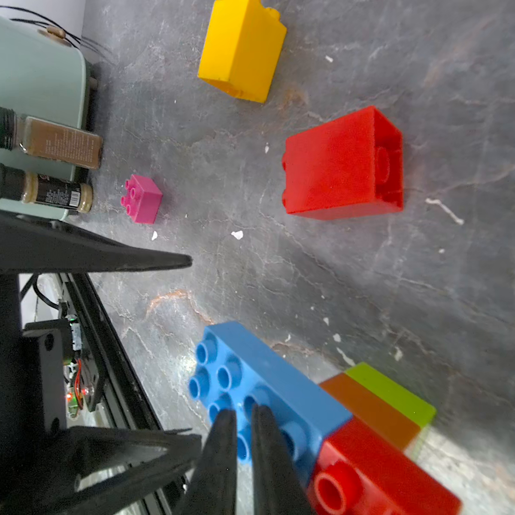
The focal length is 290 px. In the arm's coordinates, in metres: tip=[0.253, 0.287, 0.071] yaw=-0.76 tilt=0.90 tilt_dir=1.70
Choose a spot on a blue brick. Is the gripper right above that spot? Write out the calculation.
Blue brick: pixel (242, 376)
Where the gripper would land: (259, 413)
Offset right in the image ≈ -0.010 m
Offset up in the image ≈ 0.009 m
Image right, in the arm's axes = (cos(yaw), sin(yaw)) = (cos(-0.76), sin(-0.76)) = (0.725, -0.689)
Image up, in the arm's axes = (-sin(yaw), cos(yaw)) = (0.689, 0.725)
Move = offset right · image right + offset up · image up = -0.010 · (0.725, -0.689) + 0.009 · (0.689, 0.725) = (-0.001, 0.013) m
Target = tip + move = (0.253, 0.287) + (-0.001, 0.013) = (0.252, 0.300) m
Length of the move = √((-0.001)² + 0.013²) = 0.013 m
Lined up (within 0.02 m)? 0.013 < 0.02, so yes
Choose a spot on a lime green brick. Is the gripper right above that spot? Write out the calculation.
Lime green brick: pixel (394, 394)
Where the gripper would land: (259, 413)
Offset right in the image ≈ 0.028 m
Offset up in the image ≈ 0.001 m
Image right, in the arm's axes = (cos(yaw), sin(yaw)) = (cos(-0.76), sin(-0.76)) = (0.725, -0.689)
Image up, in the arm's axes = (-sin(yaw), cos(yaw)) = (0.689, 0.725)
Move = offset right · image right + offset up · image up = 0.028 · (0.725, -0.689) + 0.001 · (0.689, 0.725) = (0.021, -0.019) m
Target = tip + move = (0.253, 0.287) + (0.021, -0.019) = (0.274, 0.268) m
Length of the move = √(0.021² + (-0.019)²) = 0.028 m
Lined up (within 0.02 m)? 0.028 ≥ 0.02, so no
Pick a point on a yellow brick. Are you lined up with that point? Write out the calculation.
Yellow brick: pixel (245, 33)
Where the gripper would land: (259, 413)
Offset right in the image ≈ -0.035 m
Offset up in the image ≈ 0.164 m
Image right, in the arm's axes = (cos(yaw), sin(yaw)) = (cos(-0.76), sin(-0.76)) = (0.725, -0.689)
Image up, in the arm's axes = (-sin(yaw), cos(yaw)) = (0.689, 0.725)
Move = offset right · image right + offset up · image up = -0.035 · (0.725, -0.689) + 0.164 · (0.689, 0.725) = (0.088, 0.143) m
Target = tip + move = (0.253, 0.287) + (0.088, 0.143) = (0.341, 0.430) m
Length of the move = √(0.088² + 0.143²) = 0.168 m
Lined up (within 0.02 m)? 0.168 ≥ 0.02, so no
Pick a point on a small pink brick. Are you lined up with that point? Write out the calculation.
Small pink brick: pixel (142, 199)
Where the gripper would land: (259, 413)
Offset right in the image ≈ -0.176 m
Offset up in the image ≈ 0.106 m
Image right, in the arm's axes = (cos(yaw), sin(yaw)) = (cos(-0.76), sin(-0.76)) = (0.725, -0.689)
Image up, in the arm's axes = (-sin(yaw), cos(yaw)) = (0.689, 0.725)
Move = offset right · image right + offset up · image up = -0.176 · (0.725, -0.689) + 0.106 · (0.689, 0.725) = (-0.055, 0.198) m
Target = tip + move = (0.253, 0.287) + (-0.055, 0.198) = (0.198, 0.485) m
Length of the move = √((-0.055)² + 0.198²) = 0.205 m
Lined up (within 0.02 m)? 0.205 ≥ 0.02, so no
